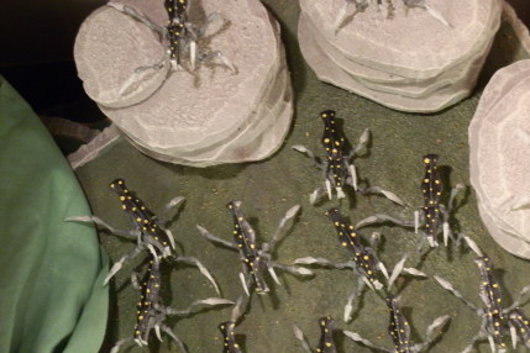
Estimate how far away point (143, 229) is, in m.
0.766
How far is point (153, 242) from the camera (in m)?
0.766
